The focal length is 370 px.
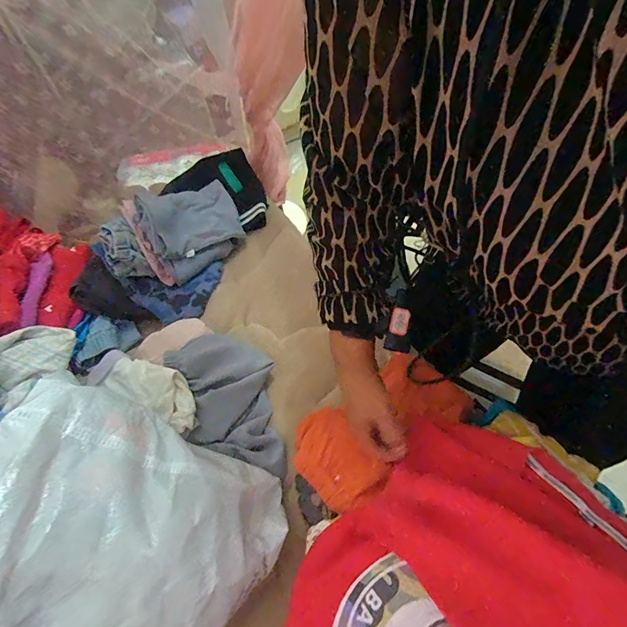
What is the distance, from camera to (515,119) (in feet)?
0.615

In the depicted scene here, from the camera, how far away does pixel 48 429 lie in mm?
371

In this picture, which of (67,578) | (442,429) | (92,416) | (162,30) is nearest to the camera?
(67,578)

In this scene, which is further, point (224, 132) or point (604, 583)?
point (224, 132)

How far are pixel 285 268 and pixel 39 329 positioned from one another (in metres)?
0.430

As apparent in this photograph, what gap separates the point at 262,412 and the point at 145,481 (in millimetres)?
218

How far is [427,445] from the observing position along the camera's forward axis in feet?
1.545

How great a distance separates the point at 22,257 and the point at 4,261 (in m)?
0.034

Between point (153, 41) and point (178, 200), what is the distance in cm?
77.4

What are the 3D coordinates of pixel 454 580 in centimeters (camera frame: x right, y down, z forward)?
(13.0, 24.6, 35.6)

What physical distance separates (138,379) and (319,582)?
39.7cm

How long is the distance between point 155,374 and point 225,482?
229 mm

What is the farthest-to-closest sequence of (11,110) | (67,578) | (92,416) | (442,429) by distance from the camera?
1. (11,110)
2. (442,429)
3. (92,416)
4. (67,578)

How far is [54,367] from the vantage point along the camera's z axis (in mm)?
562

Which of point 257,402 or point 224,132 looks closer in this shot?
point 257,402

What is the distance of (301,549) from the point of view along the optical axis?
508 mm

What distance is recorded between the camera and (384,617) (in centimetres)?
36.0

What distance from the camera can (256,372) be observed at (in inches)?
23.67

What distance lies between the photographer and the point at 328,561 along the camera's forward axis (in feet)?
1.399

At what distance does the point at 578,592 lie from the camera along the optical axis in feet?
0.992

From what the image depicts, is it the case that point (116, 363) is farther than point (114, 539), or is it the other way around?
point (116, 363)

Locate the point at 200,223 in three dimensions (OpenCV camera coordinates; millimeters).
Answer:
(-234, -188, 763)

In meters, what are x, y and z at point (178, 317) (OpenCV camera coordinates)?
(-0.266, 0.006, 0.730)
